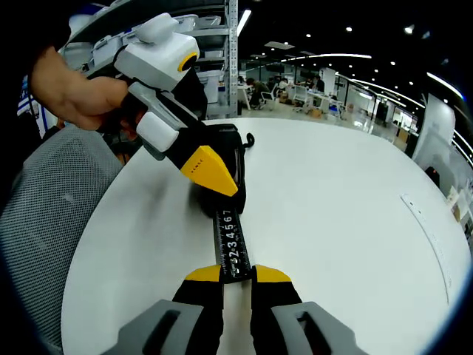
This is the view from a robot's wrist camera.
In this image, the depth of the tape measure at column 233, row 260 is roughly 0.112 metres.
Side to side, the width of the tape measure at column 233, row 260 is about 0.024 metres.
